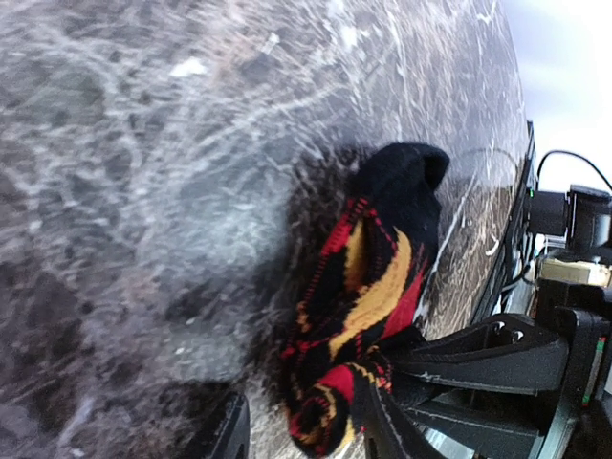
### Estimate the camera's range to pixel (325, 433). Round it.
4 inches.

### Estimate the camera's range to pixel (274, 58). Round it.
4 inches.

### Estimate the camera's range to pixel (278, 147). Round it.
4 inches.

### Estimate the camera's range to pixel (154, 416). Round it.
3 inches.

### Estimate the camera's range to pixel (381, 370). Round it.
4 inches.

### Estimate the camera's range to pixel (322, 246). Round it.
4 inches.

